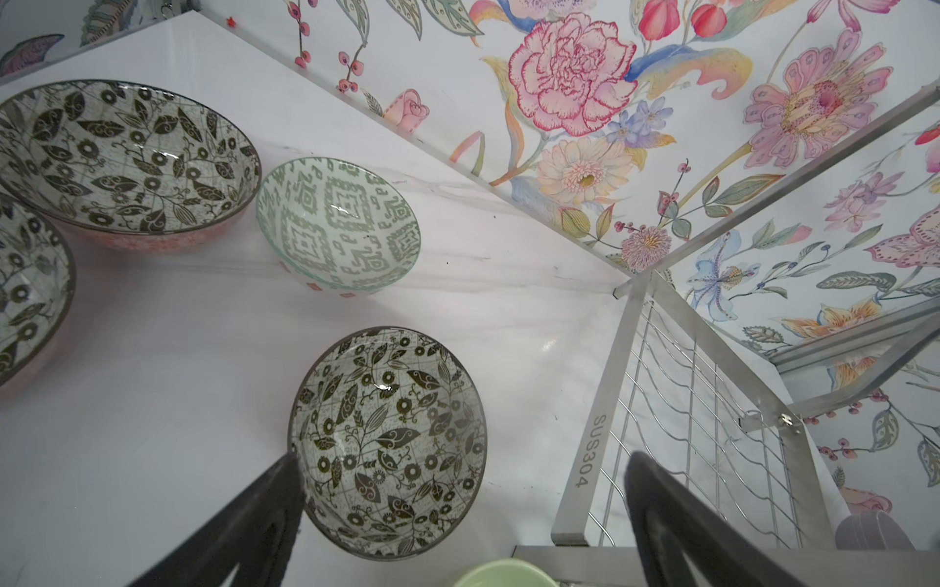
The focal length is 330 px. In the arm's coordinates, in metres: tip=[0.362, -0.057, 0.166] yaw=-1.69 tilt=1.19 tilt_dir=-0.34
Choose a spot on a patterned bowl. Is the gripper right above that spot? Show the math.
Patterned bowl: at (387, 435)
Spot straight below the gripper: (350, 519)
Offset right in the picture ≈ 0.021 m
Offset up in the picture ≈ 0.049 m
Picture right, in the arm's axes = (cos(yaw), sin(yaw)) = (cos(-1.69), sin(-1.69)) = (-0.119, -0.993)
Picture up, in the arm's axes = (-sin(yaw), cos(yaw)) = (0.993, -0.119)
Move = offset right · picture right + offset up · picture up = 0.021 · (-0.119, -0.993) + 0.049 · (0.993, -0.119) = (0.046, -0.027) m
Goal = tip + move = (0.362, -0.057) + (0.046, -0.027) = (0.408, -0.084) m
Distance to move = √(0.046² + (-0.027)²) = 0.053 m
Lined up (within 0.02 m)? 0.053 ≥ 0.02, so no
